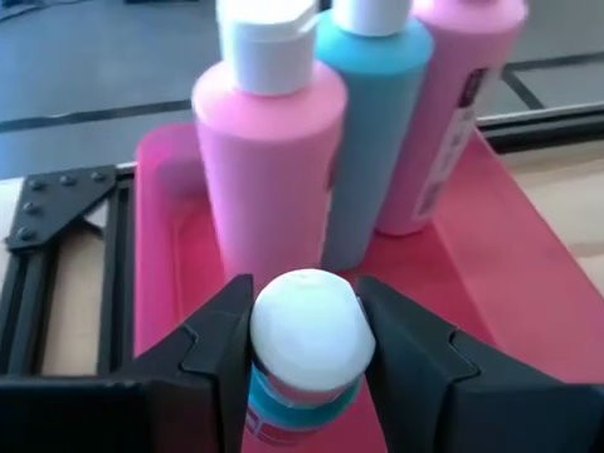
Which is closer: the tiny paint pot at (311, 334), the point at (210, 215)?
The tiny paint pot at (311, 334).
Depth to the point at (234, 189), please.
137 millimeters.
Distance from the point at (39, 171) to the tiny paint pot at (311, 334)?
1708 millimeters.
